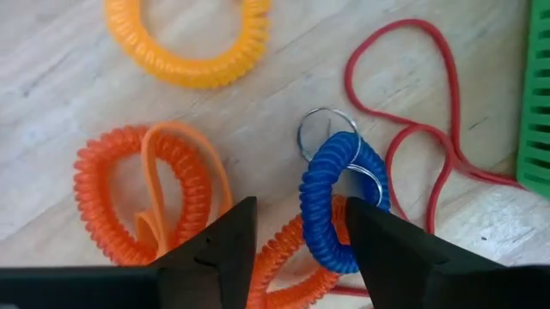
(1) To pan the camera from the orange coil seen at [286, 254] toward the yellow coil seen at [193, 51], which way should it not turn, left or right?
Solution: right
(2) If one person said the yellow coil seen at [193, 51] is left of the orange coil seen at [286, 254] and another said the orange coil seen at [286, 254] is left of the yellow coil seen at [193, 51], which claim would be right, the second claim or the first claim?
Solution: the first claim
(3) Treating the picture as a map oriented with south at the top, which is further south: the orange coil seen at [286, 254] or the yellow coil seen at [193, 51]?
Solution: the yellow coil
